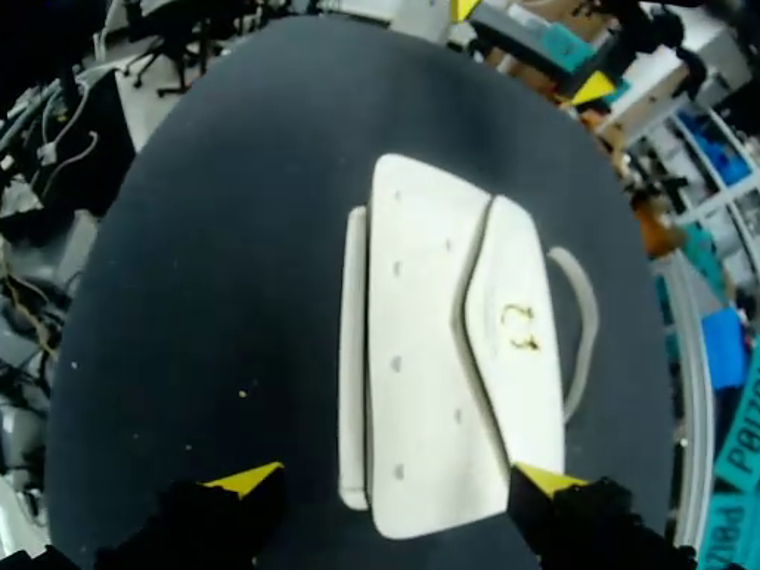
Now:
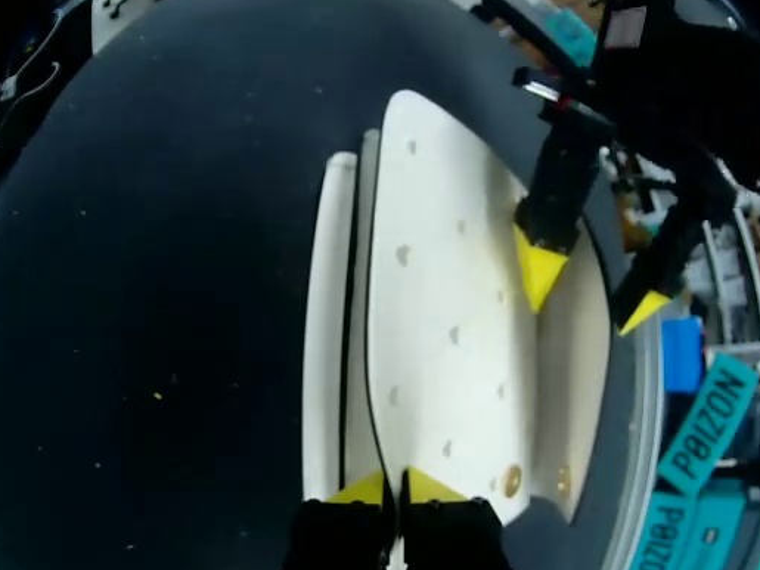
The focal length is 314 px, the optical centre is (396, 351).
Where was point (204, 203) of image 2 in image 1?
[262, 253]
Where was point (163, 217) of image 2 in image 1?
[231, 265]
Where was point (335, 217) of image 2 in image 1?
[362, 257]
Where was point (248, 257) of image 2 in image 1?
[299, 291]
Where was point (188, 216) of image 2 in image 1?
[250, 263]
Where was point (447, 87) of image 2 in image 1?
[447, 133]
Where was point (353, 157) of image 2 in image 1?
[364, 209]
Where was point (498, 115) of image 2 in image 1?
[497, 149]
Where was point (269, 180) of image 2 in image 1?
[309, 234]
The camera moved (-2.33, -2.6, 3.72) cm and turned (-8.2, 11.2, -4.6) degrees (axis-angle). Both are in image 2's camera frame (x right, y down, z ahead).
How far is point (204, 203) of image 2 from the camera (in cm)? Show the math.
Match in image 1: (262, 253)
Lens distortion: too large to triangulate
Depth by eye ≈ 11.4 cm
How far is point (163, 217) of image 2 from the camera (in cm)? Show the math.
Match in image 1: (231, 265)
Lens distortion: too large to triangulate
Depth by eye ≈ 10.3 cm
